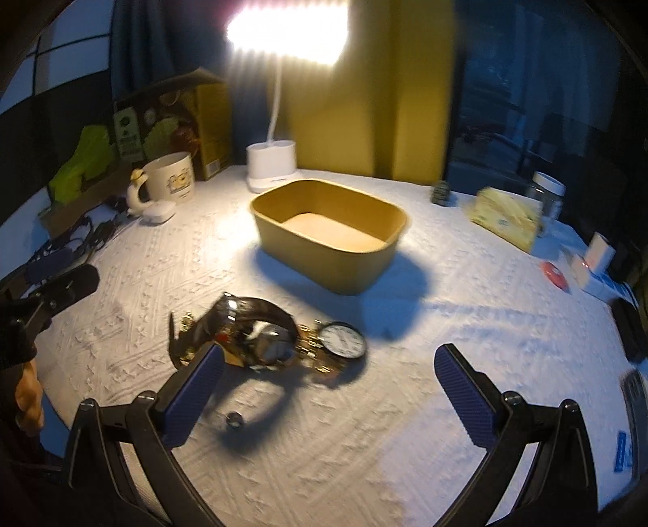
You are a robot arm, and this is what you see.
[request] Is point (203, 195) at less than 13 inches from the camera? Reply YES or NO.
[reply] NO
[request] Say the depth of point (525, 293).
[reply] About 9.3 inches
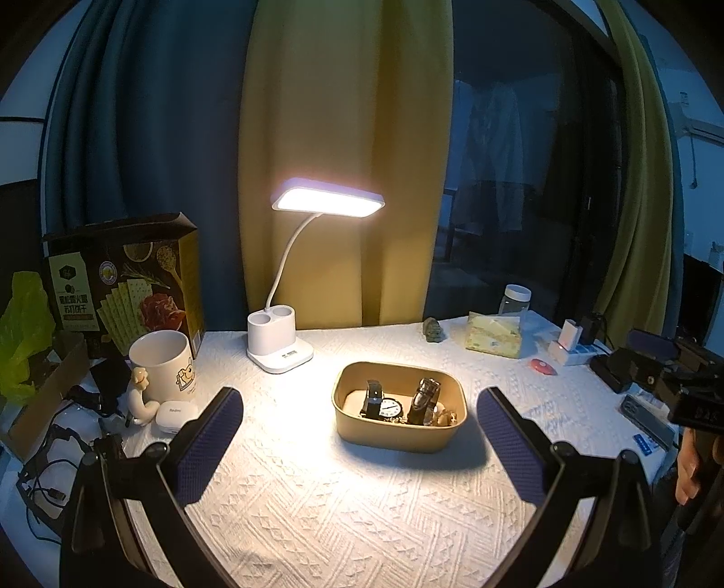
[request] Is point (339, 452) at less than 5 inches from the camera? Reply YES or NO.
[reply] NO
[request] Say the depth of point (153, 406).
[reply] About 11.1 inches
